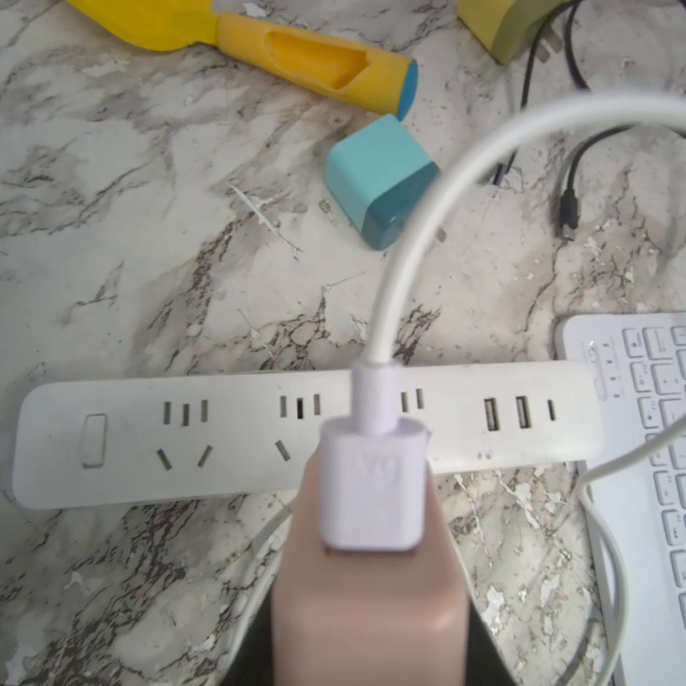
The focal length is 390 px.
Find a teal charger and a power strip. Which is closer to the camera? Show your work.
Teal charger: pixel (380, 170), depth ≈ 17.3 cm
Power strip: pixel (182, 437), depth ≈ 13.9 cm
Depths: 13.9 < 17.3
Closer: power strip
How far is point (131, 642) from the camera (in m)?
0.14
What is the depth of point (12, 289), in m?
0.17
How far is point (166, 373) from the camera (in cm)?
16.7
